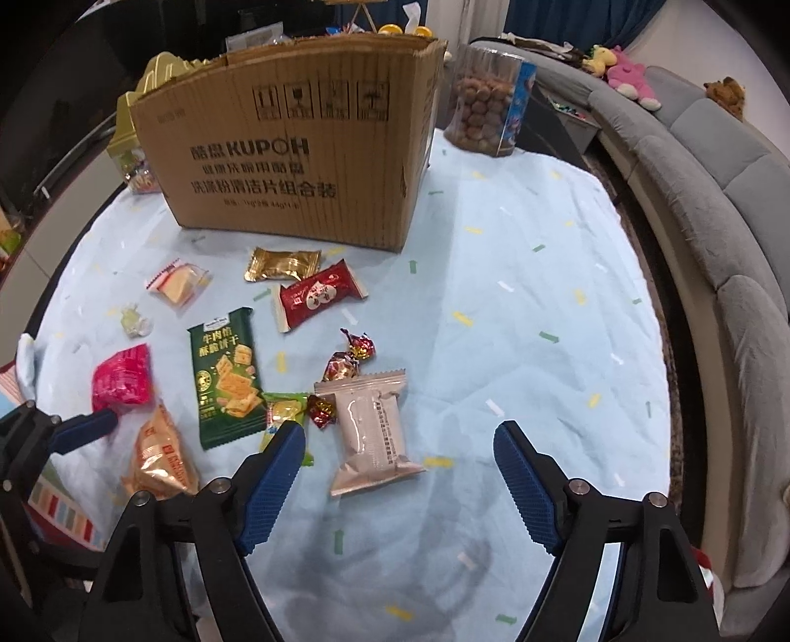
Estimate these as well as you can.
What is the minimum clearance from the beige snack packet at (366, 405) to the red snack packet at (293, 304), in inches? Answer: 2
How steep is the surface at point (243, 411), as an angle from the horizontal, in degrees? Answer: 24
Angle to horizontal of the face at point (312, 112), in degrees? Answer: 89
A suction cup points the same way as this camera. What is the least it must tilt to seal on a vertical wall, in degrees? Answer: 59
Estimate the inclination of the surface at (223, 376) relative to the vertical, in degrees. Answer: 89
